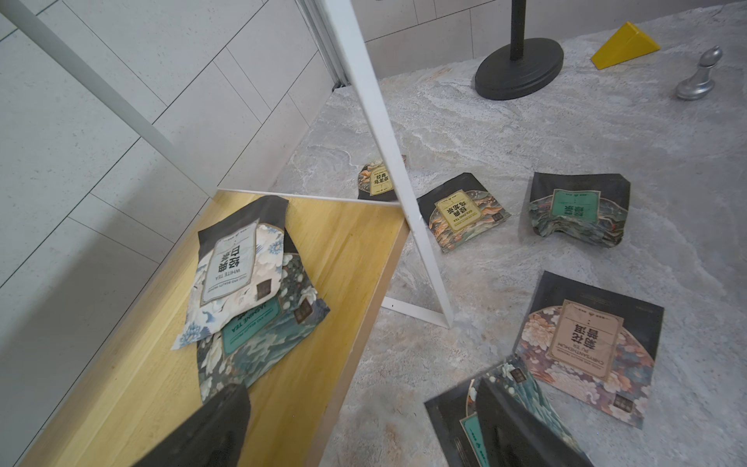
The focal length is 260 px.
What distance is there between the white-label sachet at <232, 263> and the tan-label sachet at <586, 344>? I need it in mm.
264
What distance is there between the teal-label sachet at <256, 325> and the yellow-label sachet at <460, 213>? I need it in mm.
252
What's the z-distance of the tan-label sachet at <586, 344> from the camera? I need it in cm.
20.3
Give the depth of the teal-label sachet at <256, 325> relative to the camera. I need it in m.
0.129
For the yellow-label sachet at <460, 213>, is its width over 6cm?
Nope
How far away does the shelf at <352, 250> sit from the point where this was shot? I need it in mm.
134
